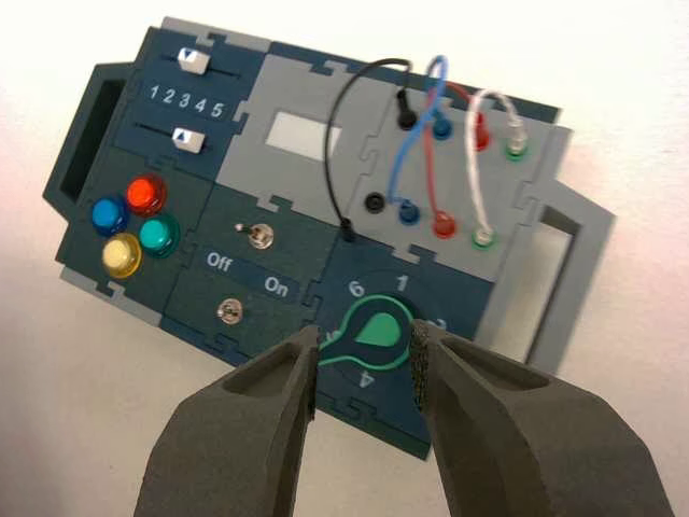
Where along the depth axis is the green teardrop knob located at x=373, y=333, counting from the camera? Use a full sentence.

The camera sees the green teardrop knob located at x=373, y=333 at a depth of 10.0 inches.

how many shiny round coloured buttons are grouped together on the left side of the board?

there are four of them.

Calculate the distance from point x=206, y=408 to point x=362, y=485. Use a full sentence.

A straight line from point x=206, y=408 to point x=362, y=485 would be 11.9 inches long.

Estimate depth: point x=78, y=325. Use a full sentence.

The distance from the camera to point x=78, y=325 is 17.2 inches.

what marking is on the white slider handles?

a small blue triangle

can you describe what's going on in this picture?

a dark blue and grey control board with switches, sliders, coloured buttons, plug-in wires and a green dial sits on a pale surface. two dark gripper fingers reach in from the bottom, close to the dial.

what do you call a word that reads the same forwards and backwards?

a palindrome

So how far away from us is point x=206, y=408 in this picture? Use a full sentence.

Relative to the camera, point x=206, y=408 sits at a depth of 3.1 inches.

